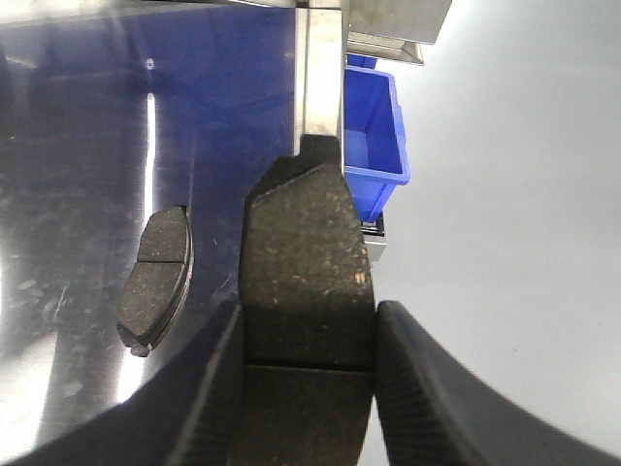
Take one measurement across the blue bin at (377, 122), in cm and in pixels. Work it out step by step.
True span ≈ 35.9 cm
Endpoints: (377, 71), (377, 217)
Span in the image = 217 - 71 = 146 px
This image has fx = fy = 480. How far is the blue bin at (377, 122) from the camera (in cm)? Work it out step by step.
Distance = focal length · true span / span in the image = 480 · 35.9 / 146 = 118.0 cm
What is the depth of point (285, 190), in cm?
13.0
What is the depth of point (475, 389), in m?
0.080
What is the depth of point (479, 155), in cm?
152.0
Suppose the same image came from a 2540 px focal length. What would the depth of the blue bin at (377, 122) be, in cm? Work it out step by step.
Distance = focal length · true span / span in the image = 2540 · 35.9 / 146 = 624.6 cm
